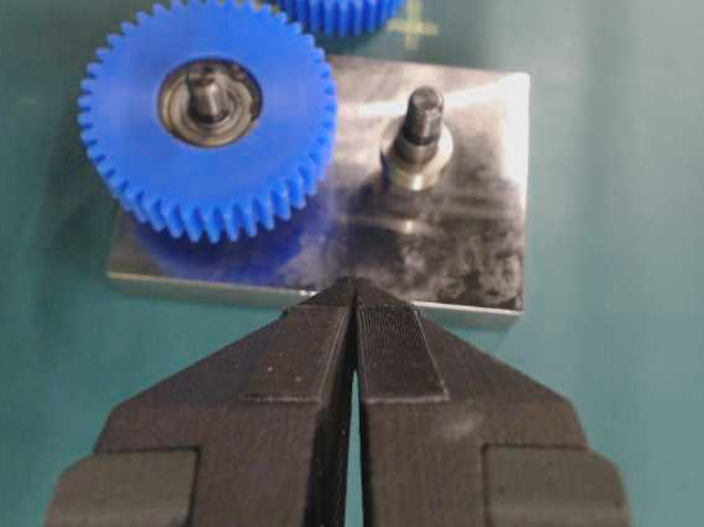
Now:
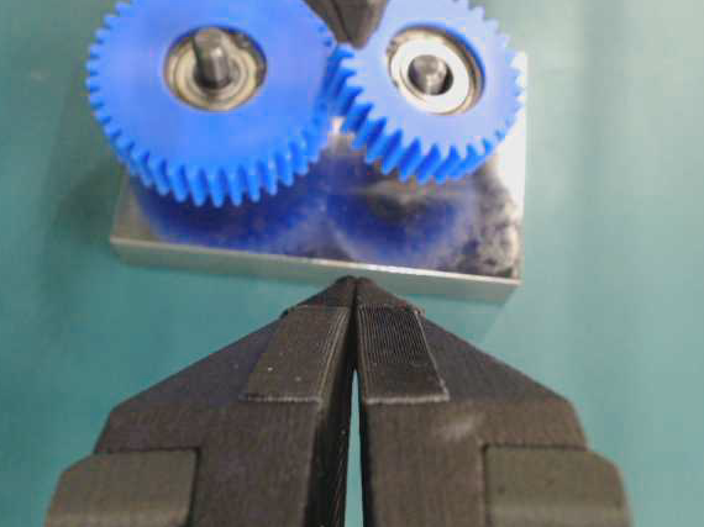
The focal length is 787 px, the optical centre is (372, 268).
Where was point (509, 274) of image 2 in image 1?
[511, 305]
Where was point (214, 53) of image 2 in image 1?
[208, 89]
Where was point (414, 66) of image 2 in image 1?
[413, 100]
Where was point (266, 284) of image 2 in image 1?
[265, 315]
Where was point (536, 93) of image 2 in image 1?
[538, 112]
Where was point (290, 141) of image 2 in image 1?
[287, 178]
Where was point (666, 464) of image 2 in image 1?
[672, 496]
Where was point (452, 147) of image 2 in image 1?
moved
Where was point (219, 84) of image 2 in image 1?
[214, 119]
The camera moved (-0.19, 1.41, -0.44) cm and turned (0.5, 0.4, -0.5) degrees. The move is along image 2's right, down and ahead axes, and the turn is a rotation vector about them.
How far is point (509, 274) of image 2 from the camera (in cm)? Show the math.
In image 1: (511, 305)
Lens distortion: small
Corrected for the turn = (511, 305) rotated by (-0.5, -0.4, 0.5) degrees = (505, 313)
Disparity in y = 313 − 274 = 39 px
Pixels from centre = 313 − 268 = 45 px
Depth = (focal length × move down − pixels from centre × move ahead) ÷ disparity = (787 × 1.41 − 45 × (-0.44)) ÷ 39 = (1109.67 − (-19.8)) ÷ 39 = 1129.47 ÷ 39 = 29.0 cm
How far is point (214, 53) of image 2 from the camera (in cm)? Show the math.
In image 1: (208, 89)
Lens distortion: small
Corrected for the turn = (208, 89) rotated by (-0.5, -0.4, 0.5) degrees = (204, 95)
Disparity in y = 95 − 53 = 42 px
Pixels from centre = 95 − 268 = -173 px
Depth = (focal length × move down − pixels from centre × move ahead) ÷ disparity = (787 × 1.41 − (-173) × (-0.44)) ÷ 42 = (1109.67 − 76.12) ÷ 42 = 1033.55 ÷ 42 = 24.6 cm
